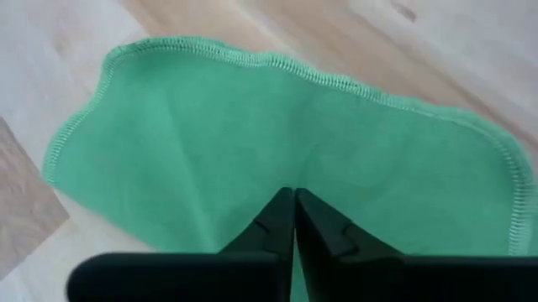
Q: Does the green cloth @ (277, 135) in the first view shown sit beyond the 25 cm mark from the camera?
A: Nope.
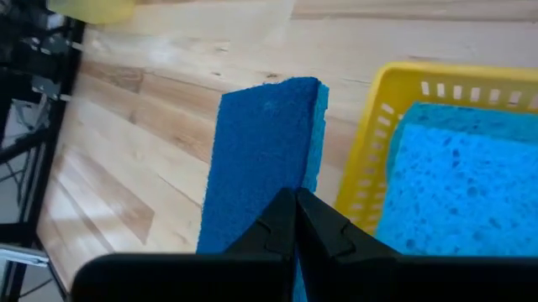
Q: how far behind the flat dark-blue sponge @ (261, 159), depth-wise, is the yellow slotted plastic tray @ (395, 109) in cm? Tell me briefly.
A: Something like 2.7 cm.
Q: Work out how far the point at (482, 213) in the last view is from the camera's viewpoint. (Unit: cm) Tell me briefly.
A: Somewhere near 11.1 cm.
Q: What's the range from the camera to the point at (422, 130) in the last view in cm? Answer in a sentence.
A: The depth is 12.6 cm.
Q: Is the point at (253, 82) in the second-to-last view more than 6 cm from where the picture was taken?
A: Yep.
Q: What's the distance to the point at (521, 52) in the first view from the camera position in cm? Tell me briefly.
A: About 12.2 cm.
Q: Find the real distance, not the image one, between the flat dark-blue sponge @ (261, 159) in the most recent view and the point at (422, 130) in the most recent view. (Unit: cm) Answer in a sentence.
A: The distance is about 7.6 cm.
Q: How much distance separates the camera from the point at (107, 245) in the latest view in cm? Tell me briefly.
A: 40.0 cm.
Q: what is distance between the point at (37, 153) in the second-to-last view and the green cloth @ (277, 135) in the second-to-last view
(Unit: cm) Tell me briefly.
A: Somewhere around 12.2 cm.
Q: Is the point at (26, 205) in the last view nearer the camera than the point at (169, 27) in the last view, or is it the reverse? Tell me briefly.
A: The point at (169, 27) in the last view, it seems.
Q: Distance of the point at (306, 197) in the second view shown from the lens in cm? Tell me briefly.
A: Estimated at 9.6 cm.
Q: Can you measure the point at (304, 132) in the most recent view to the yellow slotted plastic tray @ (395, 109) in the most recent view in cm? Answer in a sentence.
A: My estimate is 6.8 cm.
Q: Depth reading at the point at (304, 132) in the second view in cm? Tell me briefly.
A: Approximately 11.0 cm.
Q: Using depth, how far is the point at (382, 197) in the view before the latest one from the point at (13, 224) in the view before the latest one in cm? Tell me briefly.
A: Straight line: 17.1 cm.
